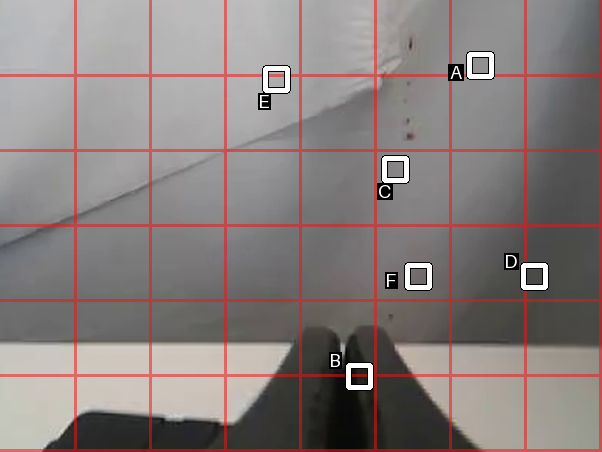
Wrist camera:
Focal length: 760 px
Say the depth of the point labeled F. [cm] 102.7
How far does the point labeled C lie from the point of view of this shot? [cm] 98.1
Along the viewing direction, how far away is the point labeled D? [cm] 102.5
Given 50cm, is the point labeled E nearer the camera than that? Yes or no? No.
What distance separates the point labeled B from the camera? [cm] 9.8
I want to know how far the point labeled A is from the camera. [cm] 93.9
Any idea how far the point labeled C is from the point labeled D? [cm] 24.4
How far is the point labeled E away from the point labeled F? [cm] 32.5
